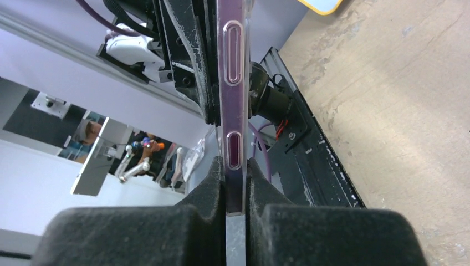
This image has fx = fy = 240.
How far does the purple-rimmed phone sit from the gripper fingertips in inches? Answer: 3.1 inches
